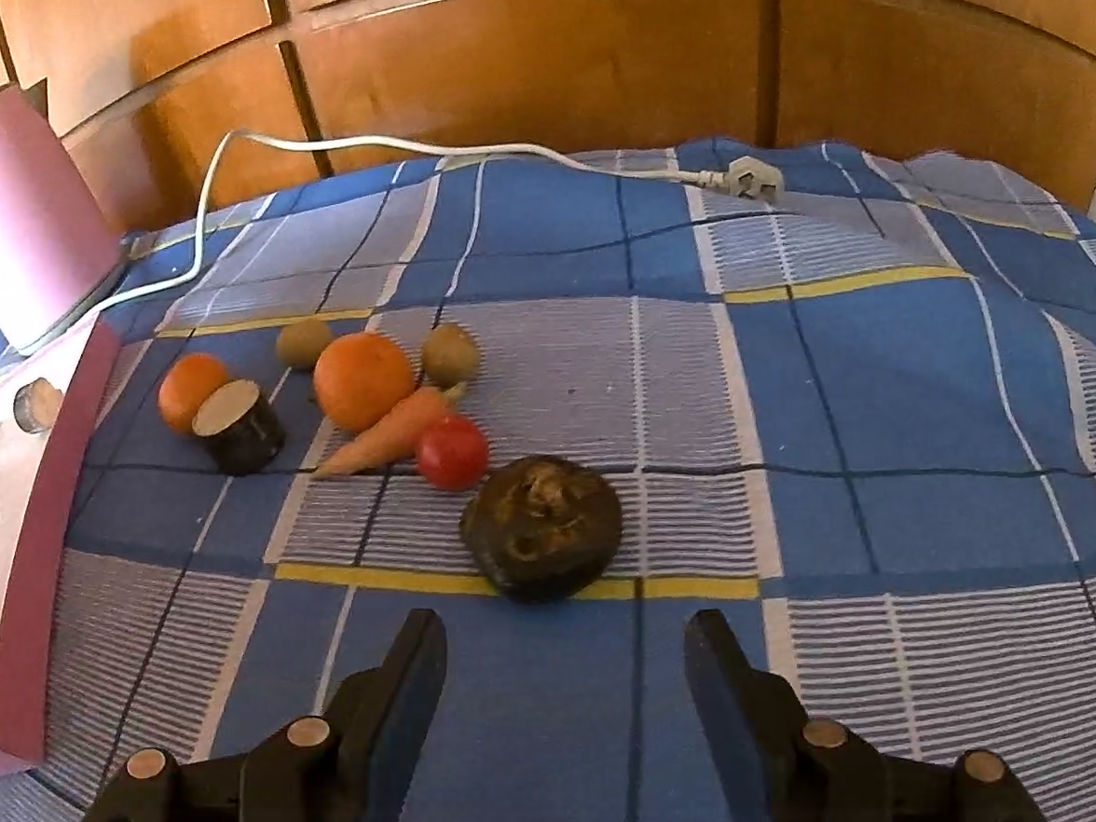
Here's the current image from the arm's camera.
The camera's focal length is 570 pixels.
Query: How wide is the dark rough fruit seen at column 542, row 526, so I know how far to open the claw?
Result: 4.5 centimetres wide.
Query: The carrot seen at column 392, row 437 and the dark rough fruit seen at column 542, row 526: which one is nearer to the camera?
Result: The closer one is the dark rough fruit.
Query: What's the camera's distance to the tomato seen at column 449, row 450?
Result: Depth: 19.1 centimetres.
